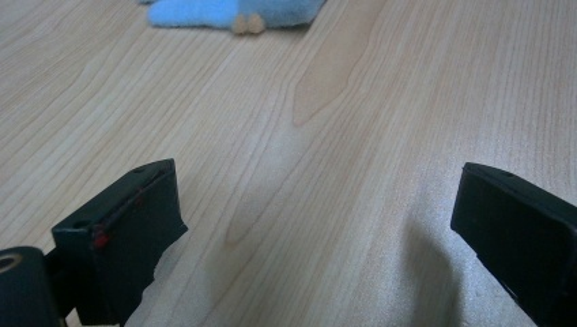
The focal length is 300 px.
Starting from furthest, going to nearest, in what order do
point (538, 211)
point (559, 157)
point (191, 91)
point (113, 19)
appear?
point (113, 19)
point (191, 91)
point (559, 157)
point (538, 211)

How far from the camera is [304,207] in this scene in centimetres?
11.4

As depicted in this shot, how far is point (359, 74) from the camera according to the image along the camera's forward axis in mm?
146

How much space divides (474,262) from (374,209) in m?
0.04

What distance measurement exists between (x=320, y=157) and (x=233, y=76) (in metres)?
0.07

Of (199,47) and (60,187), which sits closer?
(60,187)

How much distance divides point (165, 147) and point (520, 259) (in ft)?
0.43

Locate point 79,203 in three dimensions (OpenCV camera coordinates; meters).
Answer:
(-0.088, 0.017, 0.124)

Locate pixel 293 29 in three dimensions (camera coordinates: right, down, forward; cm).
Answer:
(0.3, -7.6, 16.7)

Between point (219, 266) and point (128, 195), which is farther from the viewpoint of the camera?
point (219, 266)

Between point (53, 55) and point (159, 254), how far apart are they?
0.552 feet

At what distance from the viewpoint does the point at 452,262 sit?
100mm

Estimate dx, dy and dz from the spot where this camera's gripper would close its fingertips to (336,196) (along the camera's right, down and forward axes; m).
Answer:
(0.009, 0.005, 0.002)

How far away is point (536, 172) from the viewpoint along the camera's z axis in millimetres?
113

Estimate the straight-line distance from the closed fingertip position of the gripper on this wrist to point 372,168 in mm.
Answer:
26

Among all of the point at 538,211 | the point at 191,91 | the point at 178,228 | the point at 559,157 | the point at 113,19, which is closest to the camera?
the point at 538,211

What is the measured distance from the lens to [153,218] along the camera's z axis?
0.249ft

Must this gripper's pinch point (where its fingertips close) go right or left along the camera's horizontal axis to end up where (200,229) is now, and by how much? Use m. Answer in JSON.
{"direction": "left", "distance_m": 0.043}

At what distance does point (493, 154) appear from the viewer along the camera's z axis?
118 mm

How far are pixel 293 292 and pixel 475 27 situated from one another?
0.528 ft

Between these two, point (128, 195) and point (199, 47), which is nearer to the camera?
point (128, 195)

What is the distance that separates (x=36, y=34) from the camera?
188 millimetres

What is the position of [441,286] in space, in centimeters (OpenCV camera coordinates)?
(5.0, 4.0, 9.7)

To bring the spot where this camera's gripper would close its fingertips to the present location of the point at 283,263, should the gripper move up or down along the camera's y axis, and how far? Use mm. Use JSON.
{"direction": "down", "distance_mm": 28}

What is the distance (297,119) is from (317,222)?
4.9 cm

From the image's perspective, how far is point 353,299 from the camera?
3.82 inches

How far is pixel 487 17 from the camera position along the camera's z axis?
158 mm
